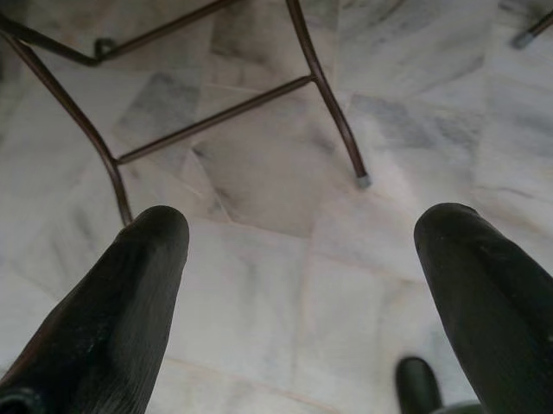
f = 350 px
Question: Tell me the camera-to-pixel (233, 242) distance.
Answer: Its depth is about 70.7 centimetres.

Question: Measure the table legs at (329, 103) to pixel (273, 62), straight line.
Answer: Looks like 26.3 centimetres.

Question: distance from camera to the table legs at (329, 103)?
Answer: About 63.5 centimetres from the camera.

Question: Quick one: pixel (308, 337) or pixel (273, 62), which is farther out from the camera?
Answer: Pixel (273, 62) lies farther out.

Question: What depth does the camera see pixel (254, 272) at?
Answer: Somewhere near 68.4 centimetres.

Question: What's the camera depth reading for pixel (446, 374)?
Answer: That's 58.9 centimetres.

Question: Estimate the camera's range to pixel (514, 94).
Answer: Its depth is about 70.4 centimetres.

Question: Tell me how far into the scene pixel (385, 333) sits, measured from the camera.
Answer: 62.1 centimetres from the camera.

